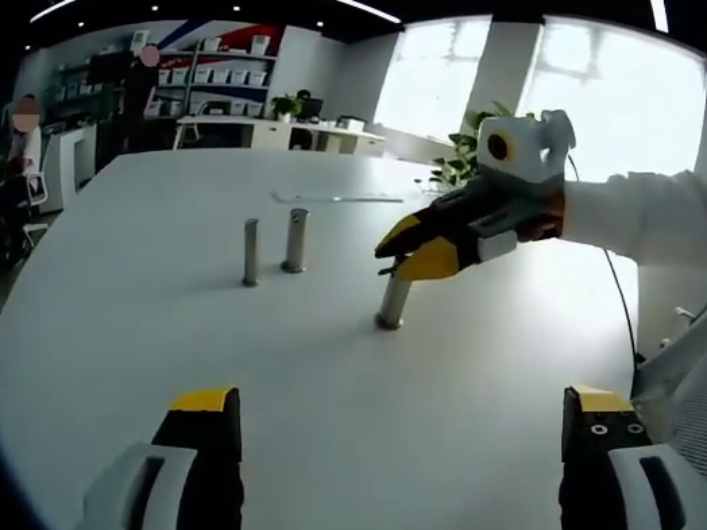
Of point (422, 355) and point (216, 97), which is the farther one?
point (216, 97)

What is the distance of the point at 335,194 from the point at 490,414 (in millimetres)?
499

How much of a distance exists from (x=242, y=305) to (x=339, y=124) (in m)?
4.034

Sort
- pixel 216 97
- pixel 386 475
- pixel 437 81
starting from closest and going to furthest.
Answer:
pixel 386 475, pixel 437 81, pixel 216 97

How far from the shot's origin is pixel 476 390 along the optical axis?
197mm

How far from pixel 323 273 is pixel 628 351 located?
0.448 metres

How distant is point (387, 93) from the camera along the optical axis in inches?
150.85

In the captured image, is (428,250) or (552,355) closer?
(428,250)

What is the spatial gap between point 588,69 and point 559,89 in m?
0.406

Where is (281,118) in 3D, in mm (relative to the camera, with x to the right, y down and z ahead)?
(-903, -1715, 2996)

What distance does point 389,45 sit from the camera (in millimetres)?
3654

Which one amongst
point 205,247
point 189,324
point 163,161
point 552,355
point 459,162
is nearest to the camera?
point 189,324

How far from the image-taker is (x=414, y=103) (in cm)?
341.2

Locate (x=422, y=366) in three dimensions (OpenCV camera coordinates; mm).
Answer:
(54, 82, 216)

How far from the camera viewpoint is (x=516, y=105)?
2.128 meters

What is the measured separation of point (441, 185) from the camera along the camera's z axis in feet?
3.070

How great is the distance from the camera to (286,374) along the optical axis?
7.37 inches

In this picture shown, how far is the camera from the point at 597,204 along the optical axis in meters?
0.184

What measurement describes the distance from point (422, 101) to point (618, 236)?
382.9 cm

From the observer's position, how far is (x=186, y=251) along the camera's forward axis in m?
0.292

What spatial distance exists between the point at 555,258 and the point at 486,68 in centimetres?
287.6

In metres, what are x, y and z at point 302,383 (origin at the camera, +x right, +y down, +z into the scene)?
(-0.037, 0.081, 0.183)

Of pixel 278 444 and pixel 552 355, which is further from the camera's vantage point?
pixel 552 355
